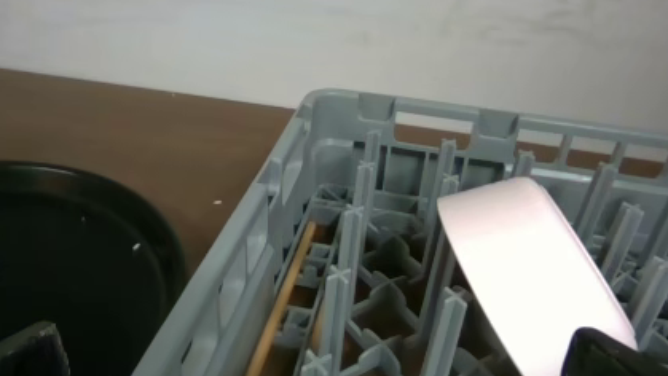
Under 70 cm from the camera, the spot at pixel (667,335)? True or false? true
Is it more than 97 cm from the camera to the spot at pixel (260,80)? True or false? false
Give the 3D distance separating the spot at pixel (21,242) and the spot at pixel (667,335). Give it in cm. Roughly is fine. 45 cm
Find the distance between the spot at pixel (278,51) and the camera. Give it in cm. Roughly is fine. 61 cm
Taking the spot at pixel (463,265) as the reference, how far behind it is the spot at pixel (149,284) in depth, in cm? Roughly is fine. 11 cm
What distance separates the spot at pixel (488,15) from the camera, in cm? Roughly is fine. 56 cm
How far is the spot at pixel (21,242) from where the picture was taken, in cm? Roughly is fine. 38 cm
